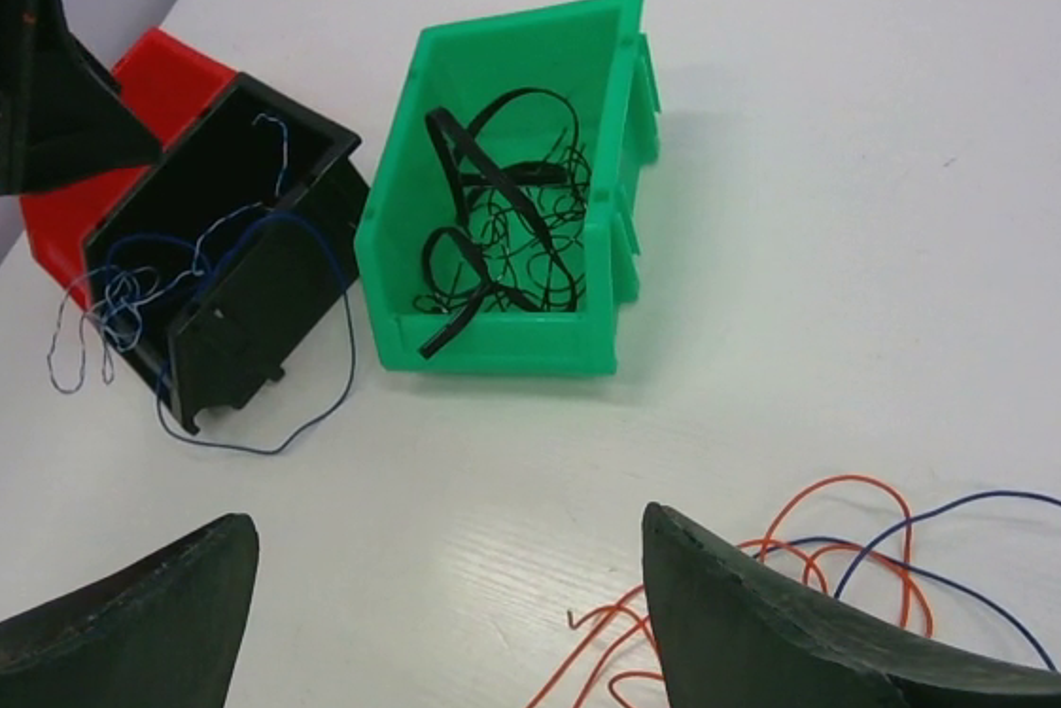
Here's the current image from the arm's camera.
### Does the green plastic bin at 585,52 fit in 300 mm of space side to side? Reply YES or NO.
YES

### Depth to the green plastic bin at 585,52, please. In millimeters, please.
373 mm

